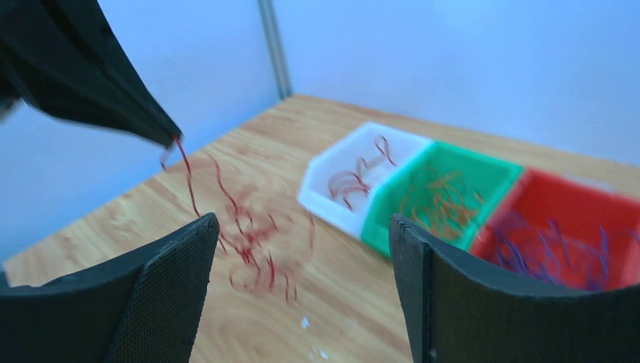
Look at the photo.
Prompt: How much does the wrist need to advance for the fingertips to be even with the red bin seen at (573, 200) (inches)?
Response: The red bin seen at (573, 200): 5.3 inches.

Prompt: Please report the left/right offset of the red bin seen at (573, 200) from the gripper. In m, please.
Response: 0.295 metres right, more or less.

